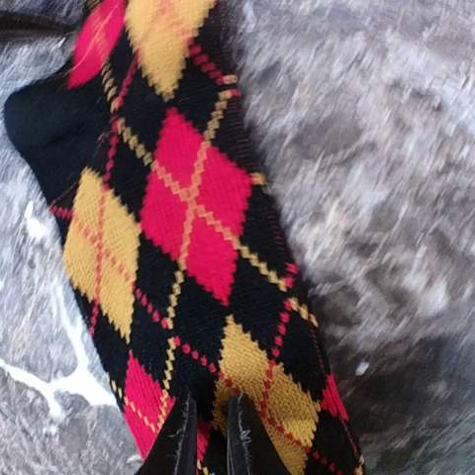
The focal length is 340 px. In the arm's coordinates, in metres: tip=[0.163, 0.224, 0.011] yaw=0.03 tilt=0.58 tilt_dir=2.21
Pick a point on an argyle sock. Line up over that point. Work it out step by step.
Argyle sock: at (132, 139)
Going straight down, the gripper lands at: (212, 410)
Error right in the picture: about -0.027 m
Error up in the picture: about 0.084 m
Picture right, in the arm's axes = (cos(yaw), sin(yaw)) = (cos(0.03), sin(0.03)) = (1.000, 0.030)
Picture up, in the arm's axes = (-sin(yaw), cos(yaw)) = (-0.030, 1.000)
Move = error right * picture right + error up * picture up = -0.027 * (1.000, 0.030) + 0.084 * (-0.030, 1.000) = (-0.030, 0.083) m
Goal = tip + move = (0.163, 0.224) + (-0.030, 0.083) = (0.133, 0.307) m
Length of the move = sqrt((-0.030)^2 + 0.083^2) = 0.088 m
Lined up already (within 0.02 m)? 0.088 >= 0.02, so no
